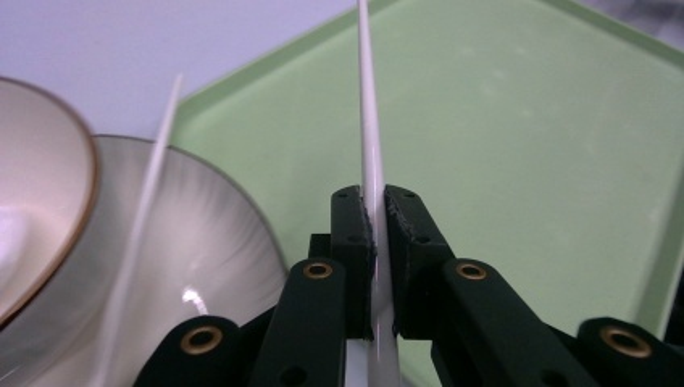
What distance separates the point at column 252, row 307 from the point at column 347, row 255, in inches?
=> 3.4
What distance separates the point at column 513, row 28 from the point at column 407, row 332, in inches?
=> 13.2
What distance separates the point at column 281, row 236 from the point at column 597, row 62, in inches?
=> 12.4
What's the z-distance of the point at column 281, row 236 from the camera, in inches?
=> 7.0
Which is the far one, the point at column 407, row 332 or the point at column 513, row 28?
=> point at column 513, row 28
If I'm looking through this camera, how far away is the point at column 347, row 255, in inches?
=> 3.0
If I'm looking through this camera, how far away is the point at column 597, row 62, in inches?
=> 12.0
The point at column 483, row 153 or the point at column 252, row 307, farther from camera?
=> point at column 483, row 153
